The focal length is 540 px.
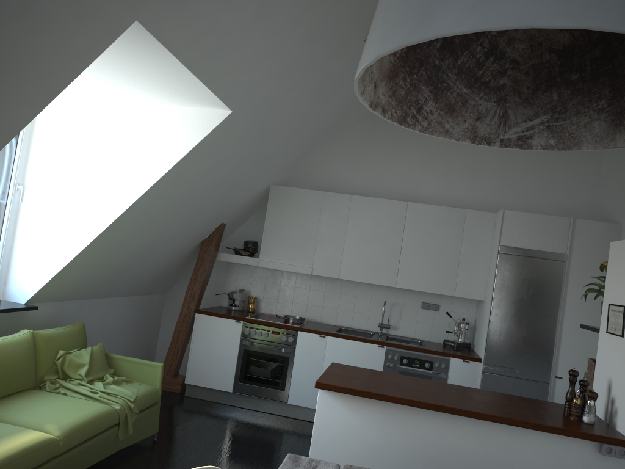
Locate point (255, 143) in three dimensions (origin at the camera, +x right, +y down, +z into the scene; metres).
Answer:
(-0.50, -0.80, 4.72)

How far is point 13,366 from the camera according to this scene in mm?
3476

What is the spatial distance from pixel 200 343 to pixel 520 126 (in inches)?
189

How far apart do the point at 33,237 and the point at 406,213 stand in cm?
348

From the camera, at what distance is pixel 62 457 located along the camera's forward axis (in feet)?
10.1

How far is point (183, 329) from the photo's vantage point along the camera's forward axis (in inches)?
229

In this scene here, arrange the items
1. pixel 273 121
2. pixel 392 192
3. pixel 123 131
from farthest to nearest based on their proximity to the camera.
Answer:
pixel 392 192 → pixel 273 121 → pixel 123 131

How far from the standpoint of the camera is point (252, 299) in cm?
619

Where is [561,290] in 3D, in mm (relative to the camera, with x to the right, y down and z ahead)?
(2330, 528, 5058)

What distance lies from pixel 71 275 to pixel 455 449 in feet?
10.2

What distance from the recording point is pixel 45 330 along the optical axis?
13.0ft

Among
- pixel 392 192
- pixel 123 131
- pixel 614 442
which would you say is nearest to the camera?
pixel 614 442

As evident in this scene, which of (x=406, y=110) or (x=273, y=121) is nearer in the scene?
(x=406, y=110)

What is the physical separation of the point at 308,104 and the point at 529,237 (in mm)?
2440

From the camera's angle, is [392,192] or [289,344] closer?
[289,344]

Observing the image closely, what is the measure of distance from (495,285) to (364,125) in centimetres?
238

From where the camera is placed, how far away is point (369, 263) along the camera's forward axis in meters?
5.69

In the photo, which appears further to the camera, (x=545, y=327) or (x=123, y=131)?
(x=545, y=327)

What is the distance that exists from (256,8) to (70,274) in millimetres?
2532

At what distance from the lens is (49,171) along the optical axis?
4161 millimetres

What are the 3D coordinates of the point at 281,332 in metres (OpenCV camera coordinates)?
(-0.31, 1.00, 5.51)

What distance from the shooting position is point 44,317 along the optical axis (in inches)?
172

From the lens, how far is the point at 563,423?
2968 millimetres
